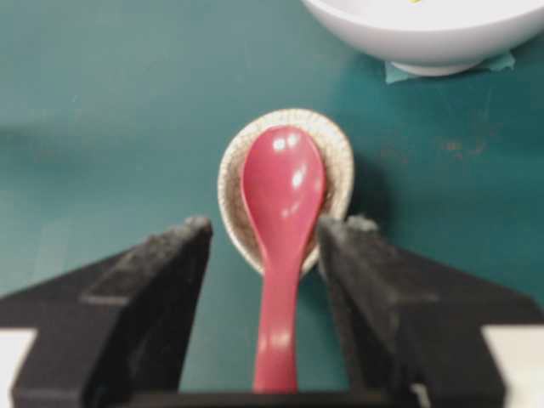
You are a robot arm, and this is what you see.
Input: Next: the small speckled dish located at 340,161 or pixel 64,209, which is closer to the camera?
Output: the small speckled dish located at 340,161
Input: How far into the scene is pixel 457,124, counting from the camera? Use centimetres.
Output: 27.8 centimetres
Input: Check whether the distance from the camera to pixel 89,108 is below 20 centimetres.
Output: no
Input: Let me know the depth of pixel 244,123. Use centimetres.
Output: 31.1 centimetres
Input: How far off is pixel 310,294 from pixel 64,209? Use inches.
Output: 5.9 inches
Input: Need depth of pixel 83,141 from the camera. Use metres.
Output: 0.333 metres
